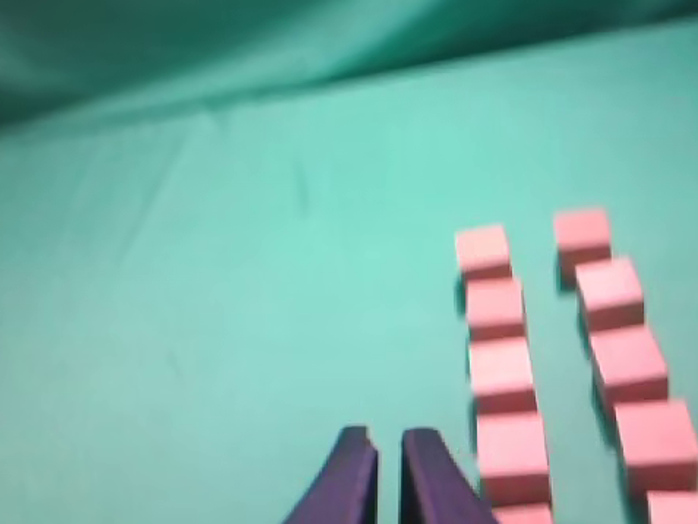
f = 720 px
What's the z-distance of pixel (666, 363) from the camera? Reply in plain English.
The camera depth at pixel (666, 363) is 0.350 m.
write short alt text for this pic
Wrist camera view of pink blocks lined up on a green surface.
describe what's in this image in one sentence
Two columns of small pinkish-red blocks sit on the right side of a green cloth-like surface, with two dark gripper fingers poking in at the bottom.
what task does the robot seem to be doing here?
Probably picking up or arranging blocks
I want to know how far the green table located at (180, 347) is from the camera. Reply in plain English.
Relative to the camera, the green table located at (180, 347) sits at a depth of 0.450 m.
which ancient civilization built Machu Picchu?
The Inca
